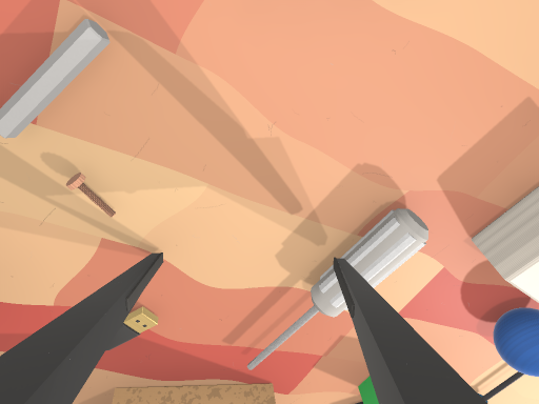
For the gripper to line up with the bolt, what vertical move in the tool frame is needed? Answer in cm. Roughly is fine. 4 up
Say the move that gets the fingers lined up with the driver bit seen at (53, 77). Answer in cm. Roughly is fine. 6 left; 8 up
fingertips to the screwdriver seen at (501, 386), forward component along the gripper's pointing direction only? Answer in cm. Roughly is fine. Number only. 9
